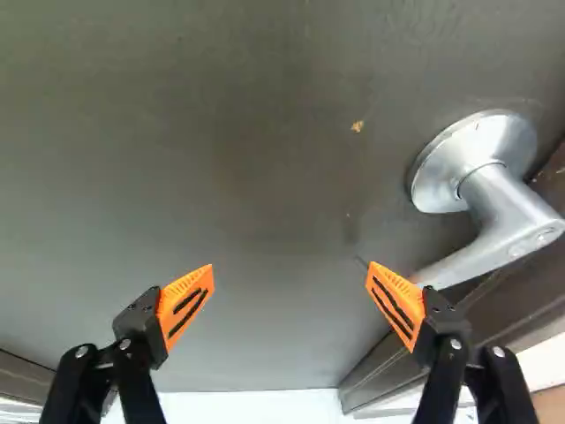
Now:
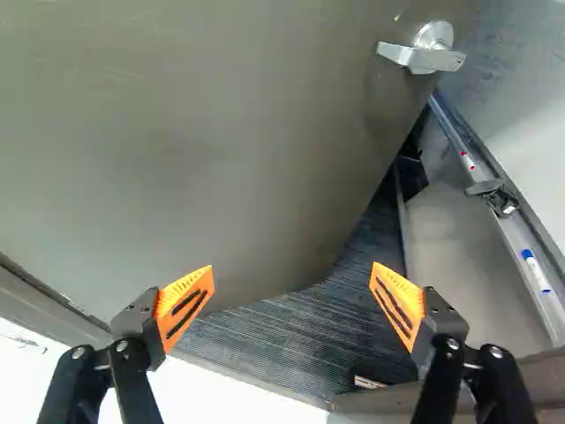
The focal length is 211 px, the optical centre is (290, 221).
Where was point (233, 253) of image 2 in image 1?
hidden
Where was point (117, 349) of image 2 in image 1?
on the gripper
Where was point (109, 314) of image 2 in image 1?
hidden
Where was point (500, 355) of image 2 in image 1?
on the gripper
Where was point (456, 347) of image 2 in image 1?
on the gripper
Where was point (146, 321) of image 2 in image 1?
on the gripper
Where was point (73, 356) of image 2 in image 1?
on the gripper
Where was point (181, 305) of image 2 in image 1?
on the gripper
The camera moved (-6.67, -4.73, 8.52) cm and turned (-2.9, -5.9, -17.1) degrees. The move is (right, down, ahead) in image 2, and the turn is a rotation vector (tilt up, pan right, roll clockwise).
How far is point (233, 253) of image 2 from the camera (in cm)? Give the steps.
Match in image 1: hidden, so can't triangulate
Depth ≈ 67.3 cm
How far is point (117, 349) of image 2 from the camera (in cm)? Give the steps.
Match in image 1: it moves with the camera, so can't triangulate
Depth ≈ 10.1 cm
